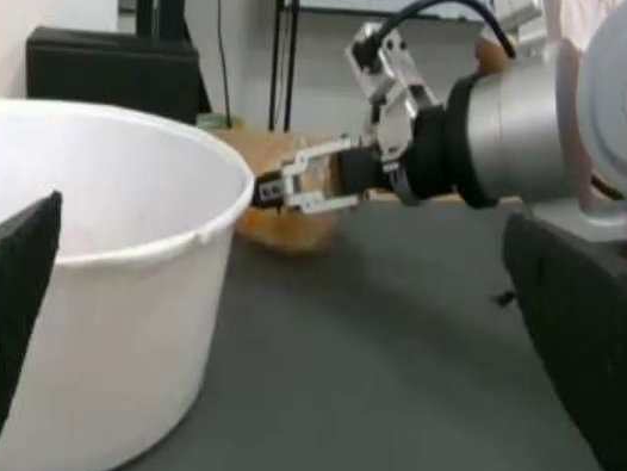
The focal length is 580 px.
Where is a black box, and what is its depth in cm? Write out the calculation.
Location: (118, 69)
Endpoints: (26, 63), (200, 83)
Apparent size = sqrt((200 - 26)^2 + (83 - 63)^2) = 175 px
Physical size: about 20.3 cm
Depth = focal length * physical size / apparent size = 580 * 20.3 / 175 = 67.3 cm
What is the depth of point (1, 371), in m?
0.10
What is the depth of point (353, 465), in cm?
29.5
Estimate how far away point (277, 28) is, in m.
2.68
